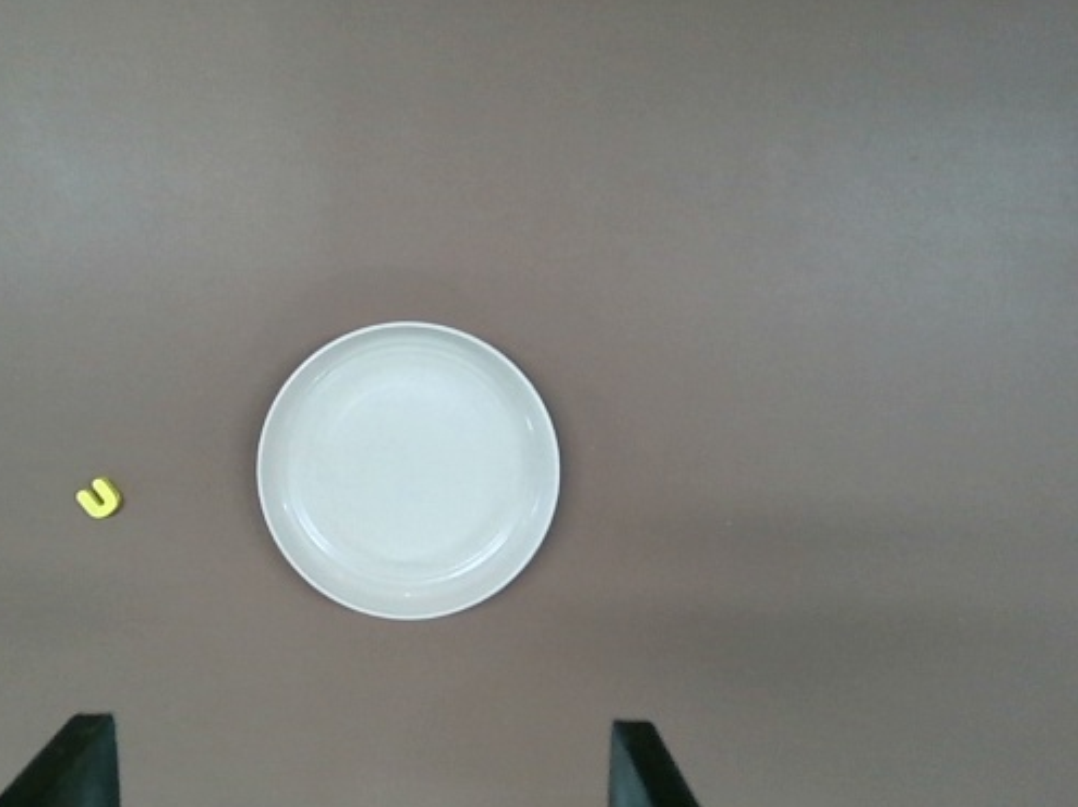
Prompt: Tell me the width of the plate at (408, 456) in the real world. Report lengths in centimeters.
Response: 19.7

